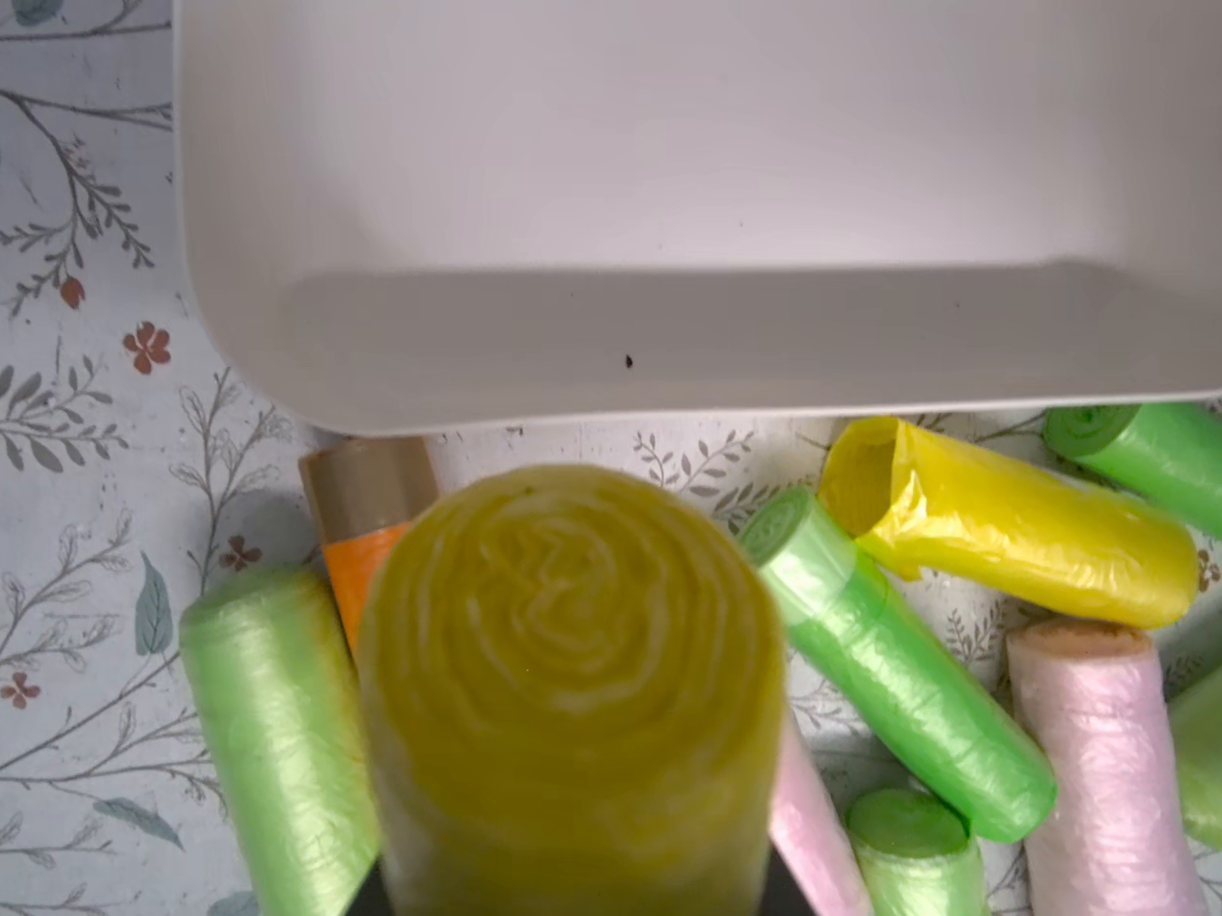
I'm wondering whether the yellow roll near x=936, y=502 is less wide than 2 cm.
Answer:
no
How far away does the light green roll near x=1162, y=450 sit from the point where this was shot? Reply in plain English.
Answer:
It's about 25.5 cm away.
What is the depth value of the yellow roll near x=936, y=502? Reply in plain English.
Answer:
Depth: 23.0 cm.
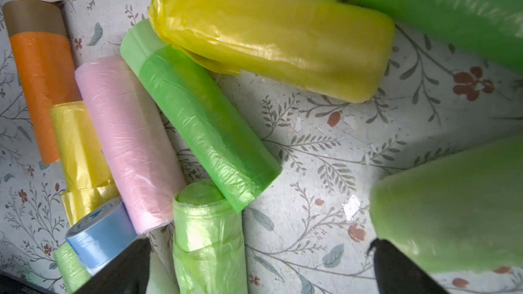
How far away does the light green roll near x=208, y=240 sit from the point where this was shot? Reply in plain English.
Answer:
It's about 16.4 cm away.
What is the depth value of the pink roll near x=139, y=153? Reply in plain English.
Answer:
Depth: 18.0 cm.
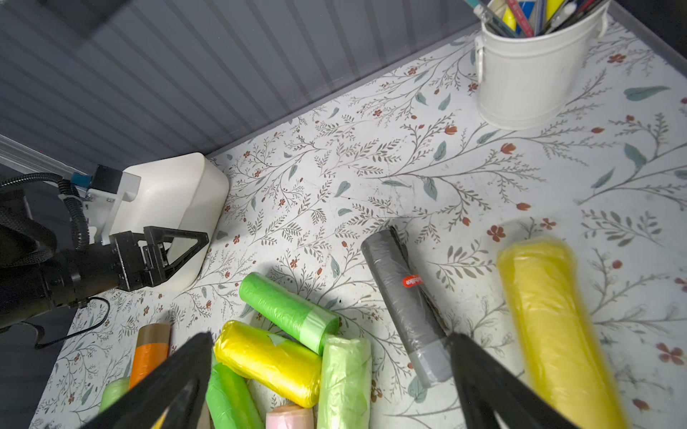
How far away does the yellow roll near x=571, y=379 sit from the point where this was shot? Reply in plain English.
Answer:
It's about 17.2 cm away.
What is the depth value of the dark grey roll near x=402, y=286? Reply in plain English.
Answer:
Depth: 25.0 cm.
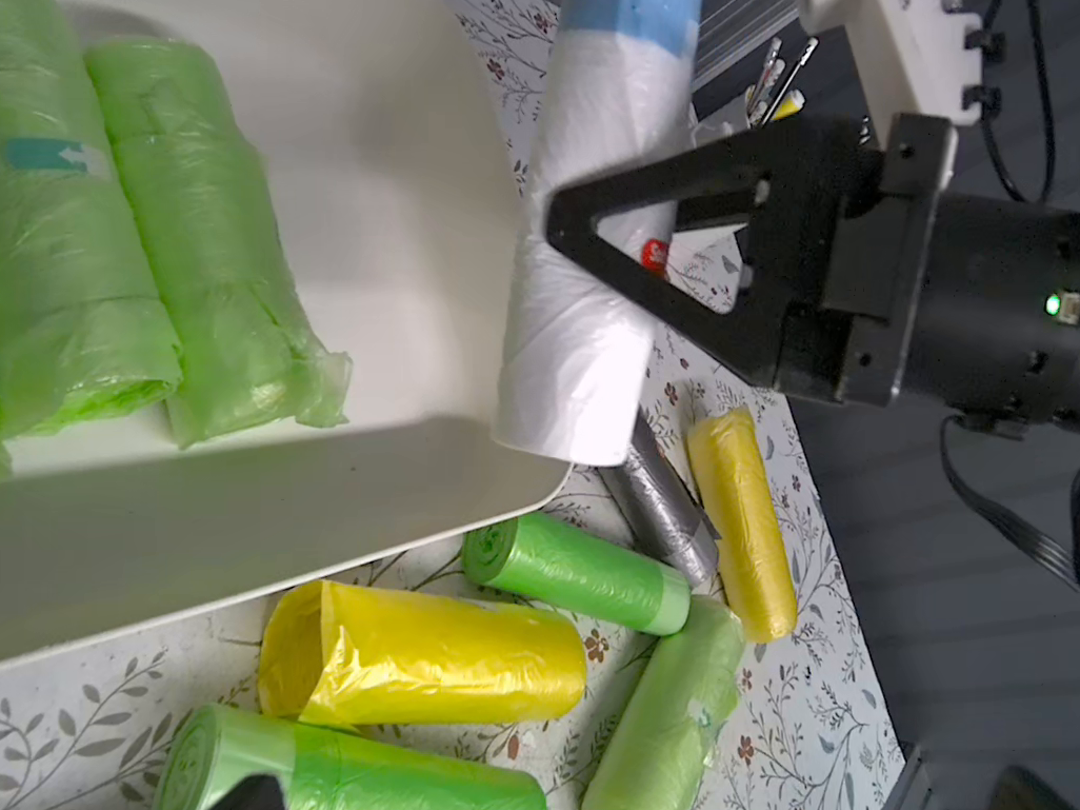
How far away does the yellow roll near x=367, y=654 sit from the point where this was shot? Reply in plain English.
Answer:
It's about 25.7 cm away.
